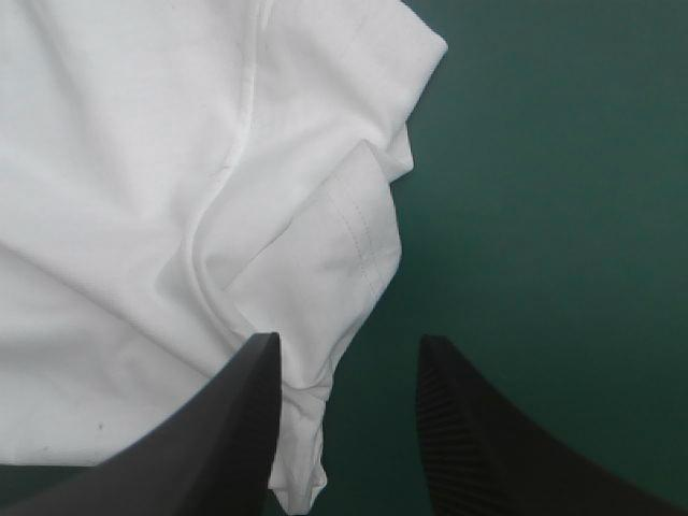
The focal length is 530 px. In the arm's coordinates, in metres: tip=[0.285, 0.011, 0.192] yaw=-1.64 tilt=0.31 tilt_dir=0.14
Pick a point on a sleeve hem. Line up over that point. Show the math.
Sleeve hem: pixel (345, 232)
Where the gripper would land: (360, 299)
Error right in the picture ≈ -0.006 m
Error up in the picture ≈ 0.028 m
Picture right, in the arm's axes = (cos(yaw), sin(yaw)) = (cos(-1.64), sin(-1.64)) = (-0.069, -0.998)
Picture up, in the arm's axes = (-sin(yaw), cos(yaw)) = (0.998, -0.069)
Move = error right × picture right + error up × picture up = -0.006 × (-0.069, -0.998) + 0.028 × (0.998, -0.069) = (0.028, 0.004) m
New position = tip + move = (0.285, 0.011) + (0.028, 0.004) = (0.313, 0.015) m
Length of the move = √(0.028² + 0.004²) = 0.028 m
Lined up before moving (within 0.02 m)? 0.028 ≥ 0.02, so no
